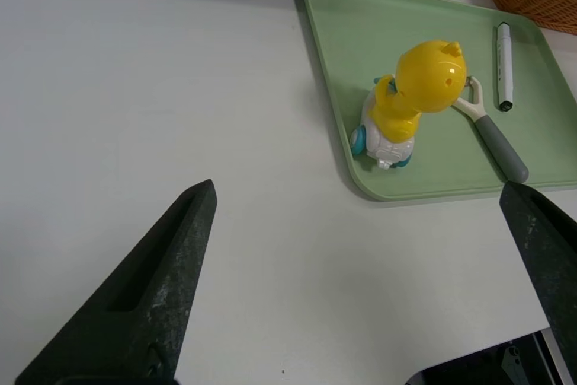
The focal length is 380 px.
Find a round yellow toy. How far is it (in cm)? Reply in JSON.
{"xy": [423, 91], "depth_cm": 28.2}
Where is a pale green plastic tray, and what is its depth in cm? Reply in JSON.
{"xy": [371, 24], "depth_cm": 43.8}
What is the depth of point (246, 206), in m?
0.302
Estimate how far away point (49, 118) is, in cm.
27.0
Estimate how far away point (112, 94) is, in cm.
29.4
